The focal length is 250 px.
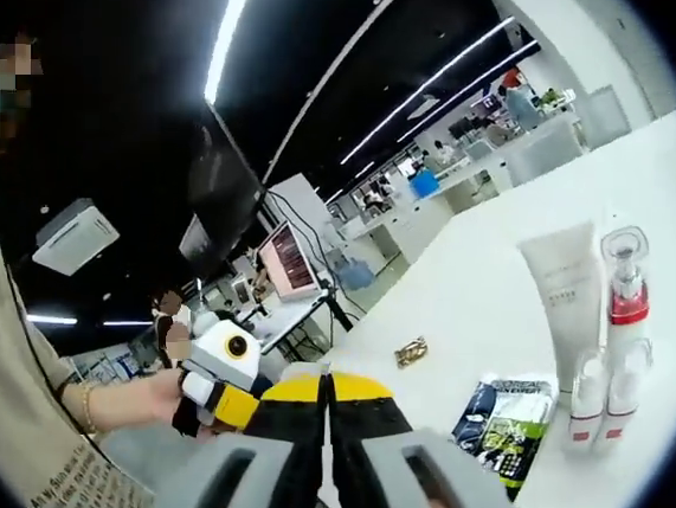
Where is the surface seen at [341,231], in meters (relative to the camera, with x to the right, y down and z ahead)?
(0.057, -0.361, 3.987)

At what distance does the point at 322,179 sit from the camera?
5266 mm

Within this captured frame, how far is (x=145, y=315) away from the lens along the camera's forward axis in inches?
154.09

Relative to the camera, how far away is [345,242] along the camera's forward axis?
153.84 inches

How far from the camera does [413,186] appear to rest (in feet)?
9.311

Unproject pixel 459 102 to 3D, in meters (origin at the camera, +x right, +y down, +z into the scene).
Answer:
(2.684, -3.318, 4.228)

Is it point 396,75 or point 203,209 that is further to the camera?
point 396,75

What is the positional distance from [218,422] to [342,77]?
11.771 feet

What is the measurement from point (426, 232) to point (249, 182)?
8.262ft

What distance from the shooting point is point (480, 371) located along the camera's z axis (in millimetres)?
270

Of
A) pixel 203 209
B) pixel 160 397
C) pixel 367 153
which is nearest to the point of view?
pixel 160 397

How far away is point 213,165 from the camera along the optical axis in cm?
63.5

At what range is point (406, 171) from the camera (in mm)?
5272

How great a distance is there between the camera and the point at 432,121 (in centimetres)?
474.3

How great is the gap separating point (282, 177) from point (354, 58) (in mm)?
2855

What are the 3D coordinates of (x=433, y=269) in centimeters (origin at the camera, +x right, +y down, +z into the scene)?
(29.1, 4.5, 71.6)

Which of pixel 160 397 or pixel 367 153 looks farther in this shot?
pixel 367 153

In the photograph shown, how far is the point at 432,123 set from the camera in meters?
4.809

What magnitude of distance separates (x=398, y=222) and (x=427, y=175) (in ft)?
2.242

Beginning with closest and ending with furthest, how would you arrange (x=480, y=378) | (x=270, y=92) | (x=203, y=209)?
(x=480, y=378), (x=203, y=209), (x=270, y=92)

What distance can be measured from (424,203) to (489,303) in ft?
7.810

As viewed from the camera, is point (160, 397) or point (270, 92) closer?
point (160, 397)

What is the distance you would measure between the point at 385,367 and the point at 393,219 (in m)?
2.772
